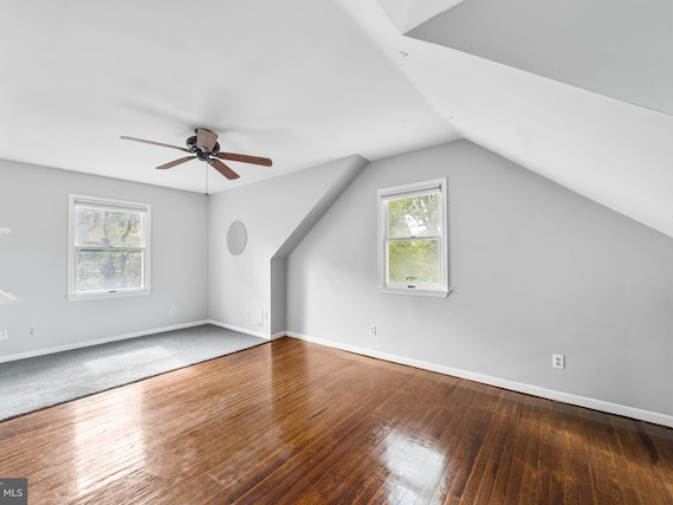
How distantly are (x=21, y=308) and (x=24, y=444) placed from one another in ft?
7.98

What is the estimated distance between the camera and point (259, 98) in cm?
227

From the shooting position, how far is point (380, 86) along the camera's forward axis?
2.17 metres

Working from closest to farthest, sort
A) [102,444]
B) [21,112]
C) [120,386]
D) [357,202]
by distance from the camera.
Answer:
[102,444], [21,112], [120,386], [357,202]

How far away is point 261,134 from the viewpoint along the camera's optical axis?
2.92 m

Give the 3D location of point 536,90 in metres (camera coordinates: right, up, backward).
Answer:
(0.82, 0.67, -1.25)

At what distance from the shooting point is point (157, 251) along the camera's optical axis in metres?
4.77

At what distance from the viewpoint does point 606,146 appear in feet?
4.77

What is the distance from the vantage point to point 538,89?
48.3 inches

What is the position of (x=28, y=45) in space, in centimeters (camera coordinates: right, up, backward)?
(-179, 120, -161)

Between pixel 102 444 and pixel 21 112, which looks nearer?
pixel 102 444

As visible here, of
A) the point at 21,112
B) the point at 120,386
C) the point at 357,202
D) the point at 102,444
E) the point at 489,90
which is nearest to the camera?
the point at 489,90

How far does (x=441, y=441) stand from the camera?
2.12m

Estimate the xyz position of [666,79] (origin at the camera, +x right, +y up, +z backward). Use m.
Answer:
(0.97, 0.51, -0.90)

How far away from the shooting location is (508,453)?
2.01 m

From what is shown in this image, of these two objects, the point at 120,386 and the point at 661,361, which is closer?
the point at 661,361

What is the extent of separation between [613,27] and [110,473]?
311 centimetres

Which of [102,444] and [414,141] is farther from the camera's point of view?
[414,141]

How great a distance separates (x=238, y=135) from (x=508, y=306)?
320 centimetres

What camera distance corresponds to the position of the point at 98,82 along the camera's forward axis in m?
1.97

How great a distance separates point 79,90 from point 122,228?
2899 mm

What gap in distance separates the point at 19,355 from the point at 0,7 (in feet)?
13.0

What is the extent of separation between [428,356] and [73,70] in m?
3.99
